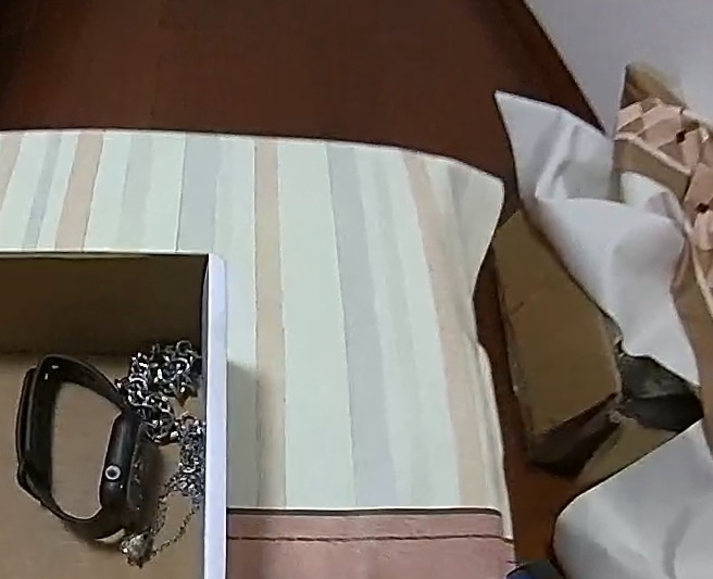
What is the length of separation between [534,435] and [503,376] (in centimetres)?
14.4

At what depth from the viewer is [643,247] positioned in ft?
2.304

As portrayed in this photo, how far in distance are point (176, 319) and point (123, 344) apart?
2.9 cm

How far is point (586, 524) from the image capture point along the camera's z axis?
2.097 ft

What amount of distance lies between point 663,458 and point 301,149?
491 millimetres

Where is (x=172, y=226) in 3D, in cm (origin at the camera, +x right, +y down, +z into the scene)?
(-9.0, -3.2, 32.2)

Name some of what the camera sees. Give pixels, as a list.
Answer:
- black watch (108,461)
- silver chain (166,385)

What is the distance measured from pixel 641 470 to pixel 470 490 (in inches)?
17.58

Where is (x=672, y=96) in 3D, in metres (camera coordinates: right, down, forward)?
(0.427, -0.262, 0.798)

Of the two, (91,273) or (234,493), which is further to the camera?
(234,493)

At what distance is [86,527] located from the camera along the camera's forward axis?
21.9cm

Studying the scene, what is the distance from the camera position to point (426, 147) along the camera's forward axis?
1.093 metres

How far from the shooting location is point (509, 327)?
2.599 feet

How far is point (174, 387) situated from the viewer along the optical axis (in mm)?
262

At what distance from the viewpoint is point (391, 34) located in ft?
4.203

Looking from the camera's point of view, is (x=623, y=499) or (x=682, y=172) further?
(x=682, y=172)

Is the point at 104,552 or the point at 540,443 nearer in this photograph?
the point at 104,552

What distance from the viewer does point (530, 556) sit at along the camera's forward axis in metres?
0.721
